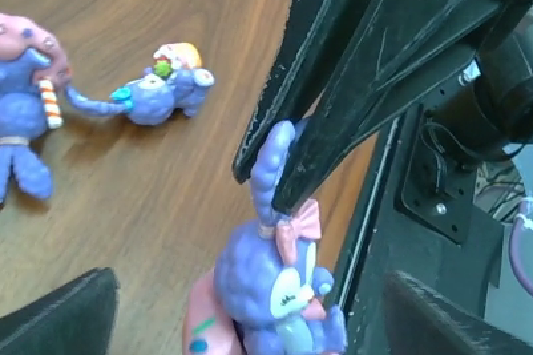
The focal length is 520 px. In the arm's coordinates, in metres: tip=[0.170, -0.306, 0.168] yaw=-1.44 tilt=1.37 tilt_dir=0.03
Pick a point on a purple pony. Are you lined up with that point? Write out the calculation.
Purple pony: at (266, 326)
Spot straight below the gripper: (248, 282)
Offset right in the image: about 0.009 m
Offset up in the image: about -0.010 m
Image right, in the arm's axes = (cos(yaw), sin(yaw)) = (cos(-1.44), sin(-1.44)) = (0.130, -0.991)
Image up, in the arm's axes = (-sin(yaw), cos(yaw)) = (0.991, 0.130)
Move = offset right * image right + offset up * image up = 0.009 * (0.130, -0.991) + (-0.010) * (0.991, 0.130) = (-0.009, -0.010) m
Goal = tip + move = (0.170, -0.306) + (-0.009, -0.010) = (0.161, -0.316) m
Length of the move = sqrt((-0.009)^2 + (-0.010)^2) = 0.013 m
Lined up (within 0.02 m)? 0.013 < 0.02, so yes
